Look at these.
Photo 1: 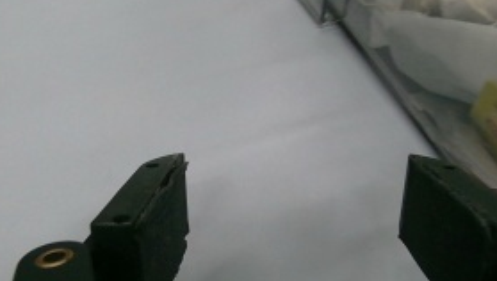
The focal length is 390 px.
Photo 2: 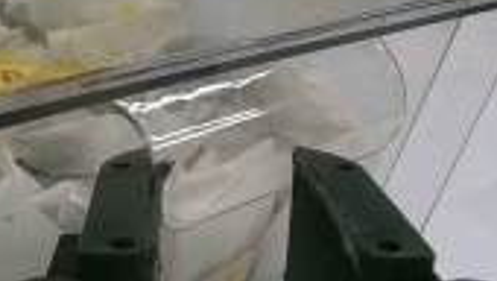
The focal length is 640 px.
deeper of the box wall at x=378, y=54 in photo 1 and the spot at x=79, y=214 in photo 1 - The box wall at x=378, y=54 in photo 1
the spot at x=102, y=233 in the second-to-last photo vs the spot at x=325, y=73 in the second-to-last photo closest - The spot at x=102, y=233 in the second-to-last photo
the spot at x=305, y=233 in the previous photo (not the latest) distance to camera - 12.6 cm
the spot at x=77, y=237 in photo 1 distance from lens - 12.8 cm
